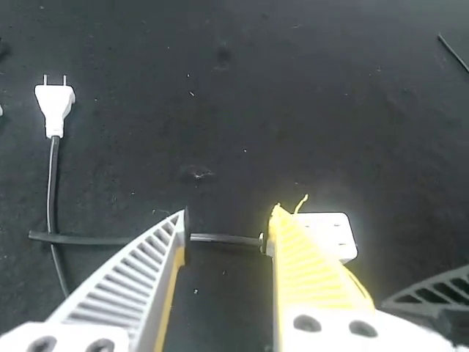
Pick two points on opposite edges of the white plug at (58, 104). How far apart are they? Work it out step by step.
Actual span ≈ 2.3 cm
Edges: (41, 109), (74, 100)
Span in pixels = √((74 - 41)² + (109 - 100)²) = 34 px
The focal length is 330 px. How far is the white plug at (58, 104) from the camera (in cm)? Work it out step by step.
Depth = focal length × actual span / span in pixels = 330 × 2.3 / 34 = 22.3 cm
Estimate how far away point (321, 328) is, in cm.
7.5
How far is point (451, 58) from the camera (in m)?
0.375
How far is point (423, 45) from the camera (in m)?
0.380
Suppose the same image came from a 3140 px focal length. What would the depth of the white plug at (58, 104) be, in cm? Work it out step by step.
Depth = focal length × actual span / span in pixels = 3140 × 2.3 / 34 = 212.4 cm
